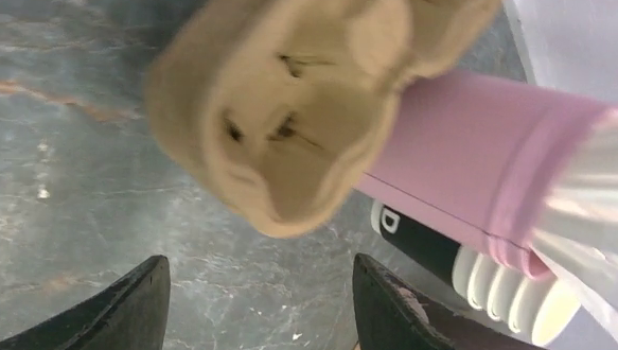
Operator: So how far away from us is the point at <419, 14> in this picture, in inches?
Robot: 10.3 inches
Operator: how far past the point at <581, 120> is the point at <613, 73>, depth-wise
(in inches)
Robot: 9.9 inches
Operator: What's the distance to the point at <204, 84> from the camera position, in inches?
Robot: 6.7 inches
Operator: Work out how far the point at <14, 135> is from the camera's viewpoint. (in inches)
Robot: 8.0 inches
